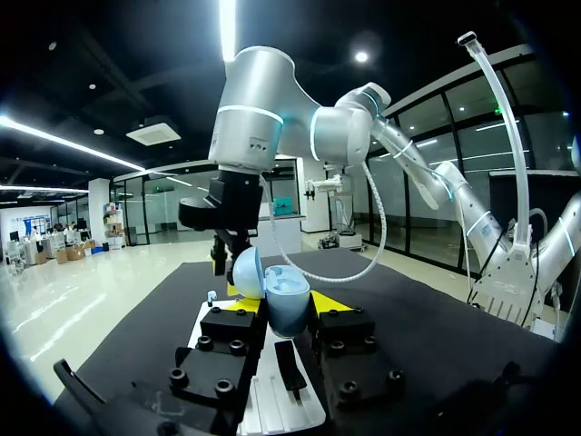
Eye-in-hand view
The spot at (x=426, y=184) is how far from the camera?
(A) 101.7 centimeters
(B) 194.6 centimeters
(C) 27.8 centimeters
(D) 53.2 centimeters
(D)
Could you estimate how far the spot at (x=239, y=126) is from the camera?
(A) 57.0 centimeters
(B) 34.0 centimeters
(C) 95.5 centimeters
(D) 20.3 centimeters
(D)
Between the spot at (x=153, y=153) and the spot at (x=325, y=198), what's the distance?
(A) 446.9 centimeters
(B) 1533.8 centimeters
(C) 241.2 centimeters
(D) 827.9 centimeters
(A)
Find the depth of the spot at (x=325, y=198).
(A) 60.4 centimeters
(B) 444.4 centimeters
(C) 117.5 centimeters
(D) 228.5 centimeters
(B)
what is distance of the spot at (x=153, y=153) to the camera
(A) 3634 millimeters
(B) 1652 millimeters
(A)
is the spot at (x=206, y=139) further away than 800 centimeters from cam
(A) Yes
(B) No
(B)
